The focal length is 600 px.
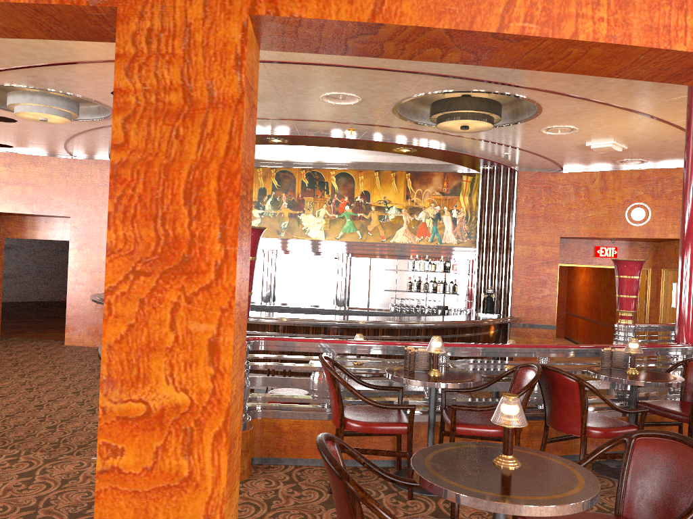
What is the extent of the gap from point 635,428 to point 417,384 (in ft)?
4.90

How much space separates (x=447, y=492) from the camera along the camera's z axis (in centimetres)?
189

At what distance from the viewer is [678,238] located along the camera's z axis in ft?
30.5

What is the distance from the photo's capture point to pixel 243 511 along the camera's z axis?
3361 mm

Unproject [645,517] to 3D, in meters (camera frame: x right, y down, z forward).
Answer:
(1.17, 0.97, 2.34)

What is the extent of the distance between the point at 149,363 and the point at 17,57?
5.32 meters

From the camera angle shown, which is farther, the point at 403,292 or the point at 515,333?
the point at 403,292

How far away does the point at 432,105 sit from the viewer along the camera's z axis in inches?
264

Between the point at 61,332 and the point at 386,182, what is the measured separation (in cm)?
813

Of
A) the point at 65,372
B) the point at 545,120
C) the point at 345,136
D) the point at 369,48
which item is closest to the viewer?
the point at 369,48

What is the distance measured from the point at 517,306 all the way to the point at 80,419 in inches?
279

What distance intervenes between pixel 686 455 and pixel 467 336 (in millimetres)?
7024

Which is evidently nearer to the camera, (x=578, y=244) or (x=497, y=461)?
(x=497, y=461)

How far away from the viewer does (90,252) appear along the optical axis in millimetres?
11371

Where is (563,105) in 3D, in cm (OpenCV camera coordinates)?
(231, -173, 638)

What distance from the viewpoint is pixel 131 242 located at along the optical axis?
5.11 feet

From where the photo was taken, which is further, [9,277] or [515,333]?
[9,277]

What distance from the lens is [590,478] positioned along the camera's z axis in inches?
80.8

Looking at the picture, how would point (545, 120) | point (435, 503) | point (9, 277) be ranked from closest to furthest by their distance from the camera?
1. point (435, 503)
2. point (545, 120)
3. point (9, 277)

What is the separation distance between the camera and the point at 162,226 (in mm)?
1559

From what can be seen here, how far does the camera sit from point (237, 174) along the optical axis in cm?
156

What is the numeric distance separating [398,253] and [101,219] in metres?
5.63

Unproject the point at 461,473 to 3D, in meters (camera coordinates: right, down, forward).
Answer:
(0.39, 0.70, 2.04)
